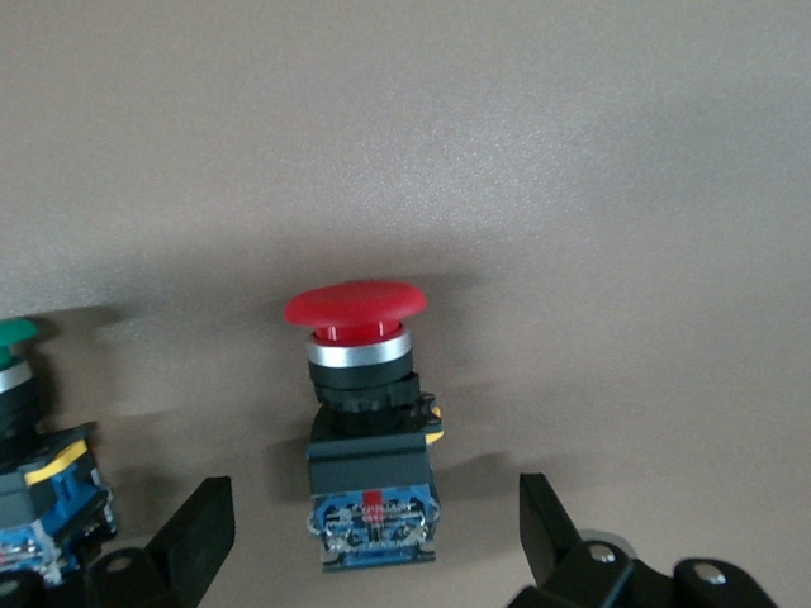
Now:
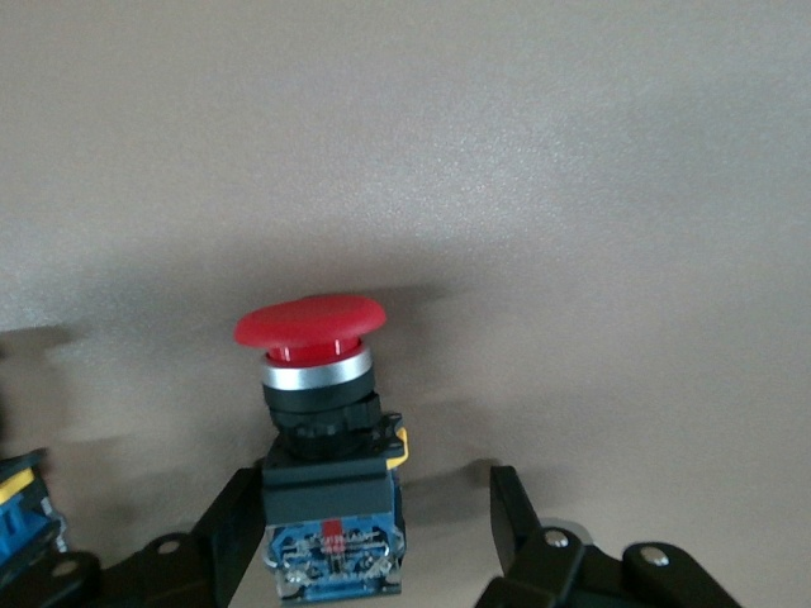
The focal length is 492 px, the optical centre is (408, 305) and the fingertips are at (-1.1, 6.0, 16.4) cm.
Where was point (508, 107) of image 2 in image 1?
[542, 105]
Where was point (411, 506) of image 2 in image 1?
[440, 482]
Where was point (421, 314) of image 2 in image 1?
[454, 301]
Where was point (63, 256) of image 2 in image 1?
[115, 239]
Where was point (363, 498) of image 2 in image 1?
[403, 470]
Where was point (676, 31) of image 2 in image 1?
[701, 34]
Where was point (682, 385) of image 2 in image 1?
[698, 372]
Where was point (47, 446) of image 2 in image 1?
[96, 420]
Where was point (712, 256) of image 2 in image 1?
[730, 250]
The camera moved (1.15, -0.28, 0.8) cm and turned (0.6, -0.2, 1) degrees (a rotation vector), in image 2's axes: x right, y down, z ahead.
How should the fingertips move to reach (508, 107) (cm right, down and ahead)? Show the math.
Match in image 1: (542, 105)
Lens distortion: small
With the camera's turn undone = (542, 105) rotated by (-0.6, 0.2, -1) degrees = (540, 108)
Disparity in x = 540 - 508 = 32 px
Pixels from centre = 540 - 408 = 132 px
Depth = (focal length · move right - pixels from centre · move ahead) / disparity = (492 · 1.15 - 132 · 0.8) / 32 = (565.8 - 105.6) / 32 = 460.2 / 32 = 14.4 cm
Right of the camera = (x - centre x) · depth / focal length = (508 - 408) · 14.4 / 492 = 2.9 cm
Down from the camera = (y - centre y) · depth / focal length = (107 - 305) · 14.4 / 492 = -5.8 cm
From the fingertips = (right, down, depth) - fingertips = (2.9, -5.8, 14.4) - (-1.1, 6.0, 16.4) = (4.0, -11.8, -2.0) cm
Is that point where the fingertips would close? no
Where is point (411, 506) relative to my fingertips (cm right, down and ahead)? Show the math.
Match in image 1: (440, 482)
Lens distortion: small
With the camera's turn undone = (440, 482) rotated by (-0.6, 0.2, -1) degrees = (445, 487)
Disparity in x = 445 - 411 = 34 px
Pixels from centre = 445 - 408 = 37 px
Depth = (focal length · move right - pixels from centre · move ahead) / disparity = (492 · 1.15 - 37 · 0.8) / 34 = (565.8 - 29.6) / 34 = 536.2 / 34 = 15.8 cm
Right of the camera = (x - centre x) · depth / focal length = (411 - 408) · 15.8 / 492 = 0.1 cm
Down from the camera = (y - centre y) · depth / focal length = (506 - 305) · 15.8 / 492 = 6.5 cm
From the fingertips = (right, down, depth) - fingertips = (0.1, 6.5, 15.8) - (-1.1, 6.0, 16.4) = (1.2, 0.5, -0.6) cm
Is that point where the fingertips would close? yes
